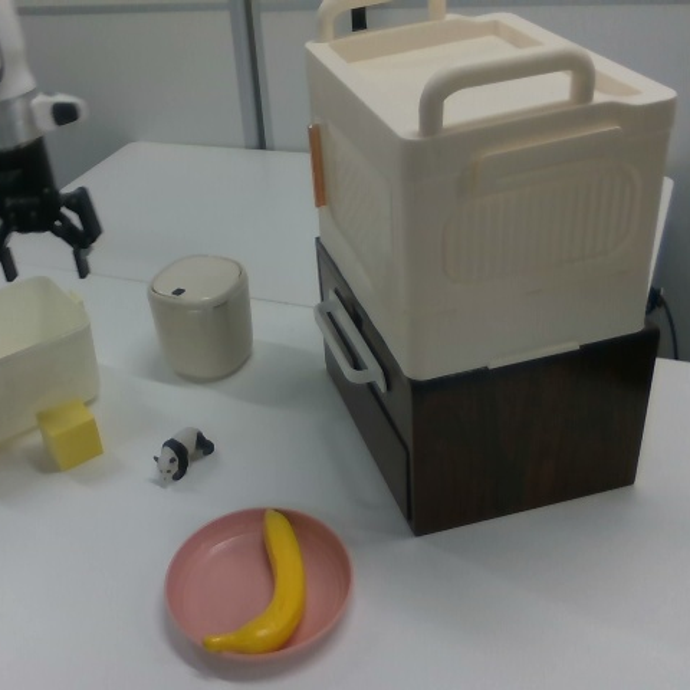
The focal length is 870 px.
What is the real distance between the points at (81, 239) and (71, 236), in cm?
1.2
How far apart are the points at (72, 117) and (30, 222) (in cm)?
12.6
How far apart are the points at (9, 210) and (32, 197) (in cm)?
3.1
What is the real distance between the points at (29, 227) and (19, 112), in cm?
13.8
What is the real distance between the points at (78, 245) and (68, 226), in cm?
2.5
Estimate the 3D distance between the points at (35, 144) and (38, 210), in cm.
7.2
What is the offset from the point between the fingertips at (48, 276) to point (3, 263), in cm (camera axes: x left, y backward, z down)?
5.0, 1.1, -1.4
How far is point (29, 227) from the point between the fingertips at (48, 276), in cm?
6.8
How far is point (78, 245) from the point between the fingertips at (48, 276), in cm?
7.0
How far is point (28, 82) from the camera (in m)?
0.90
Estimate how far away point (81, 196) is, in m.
0.96
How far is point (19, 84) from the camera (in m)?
0.89
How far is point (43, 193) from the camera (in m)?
0.96
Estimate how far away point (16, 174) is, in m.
0.93
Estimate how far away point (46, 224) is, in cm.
97.3
